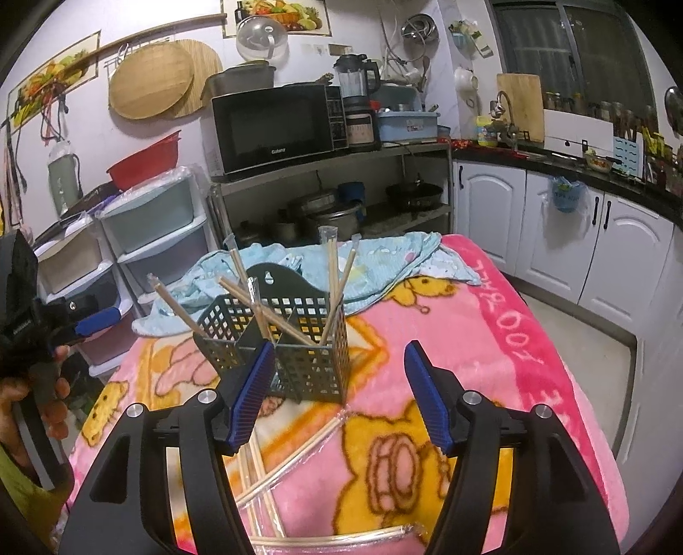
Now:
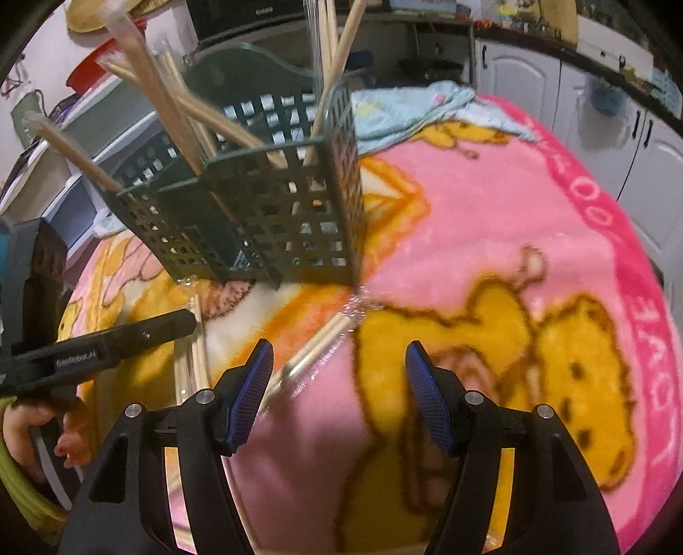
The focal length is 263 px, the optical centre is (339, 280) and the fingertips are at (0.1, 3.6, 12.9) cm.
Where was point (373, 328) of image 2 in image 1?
[352, 425]
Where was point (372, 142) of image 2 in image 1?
[358, 303]
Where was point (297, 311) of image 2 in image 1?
[311, 415]
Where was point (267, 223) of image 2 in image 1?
[297, 365]
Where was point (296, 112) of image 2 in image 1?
[314, 309]
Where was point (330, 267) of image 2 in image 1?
[330, 394]
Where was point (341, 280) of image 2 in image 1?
[336, 401]
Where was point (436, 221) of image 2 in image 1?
[392, 366]
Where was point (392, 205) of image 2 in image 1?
[366, 355]
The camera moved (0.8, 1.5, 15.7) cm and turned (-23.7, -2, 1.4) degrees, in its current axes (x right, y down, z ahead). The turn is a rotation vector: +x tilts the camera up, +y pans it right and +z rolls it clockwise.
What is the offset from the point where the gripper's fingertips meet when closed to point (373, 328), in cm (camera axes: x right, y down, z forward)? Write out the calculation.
In image 1: (352, 425)
Lens distortion: too large to triangulate
Depth ≈ 15.6 cm
Right of the camera = (x − centre x) × depth / focal length = (373 − 339) × 15.6 / 263 = 2.0 cm
Down from the camera = (y − centre y) × depth / focal length = (328 − 280) × 15.6 / 263 = 2.8 cm
Offset = (right, down, depth) − fingertips = (2.0, 2.8, 15.6) − (0.1, 3.6, 12.9) = (1.9, -0.8, 2.7) cm
Is that point where the fingertips would close? no
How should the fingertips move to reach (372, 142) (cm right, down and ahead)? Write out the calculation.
In image 1: (358, 303)
Lens distortion: too large to triangulate
Depth ≈ 27.6 cm
Right of the camera ≈ 3.9 cm
Down from the camera ≈ -16.1 cm
Offset = (right, down, depth) − fingertips = (3.9, -16.1, 27.6) − (0.1, 3.6, 12.9) = (3.8, -19.7, 14.7) cm
Is that point where the fingertips would close? no
